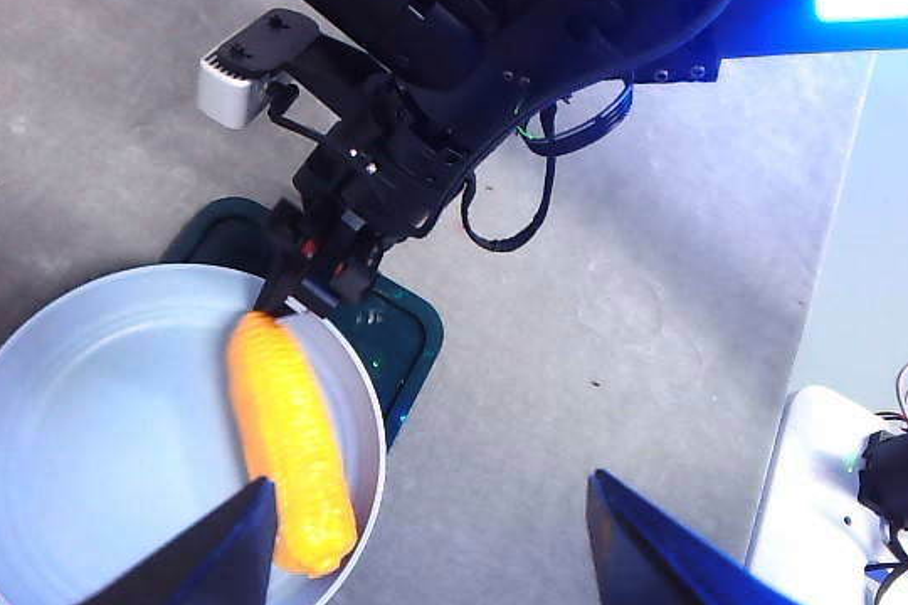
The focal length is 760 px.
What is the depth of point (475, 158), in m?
0.309
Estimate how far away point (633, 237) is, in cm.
54.6
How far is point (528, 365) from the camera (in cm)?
48.7
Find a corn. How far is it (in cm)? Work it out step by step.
Location: (291, 439)
Edges: (250, 313), (329, 574)
Size in pixels = √((329 − 250)² + (574 − 313)²) = 273 px
Physical size ≈ 14.4 cm
Distance = focal length × physical size ÷ size in pixels = 760 × 14.4 ÷ 273 = 40.1 cm
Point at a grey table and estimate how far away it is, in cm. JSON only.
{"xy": [54, 76], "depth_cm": 47.2}
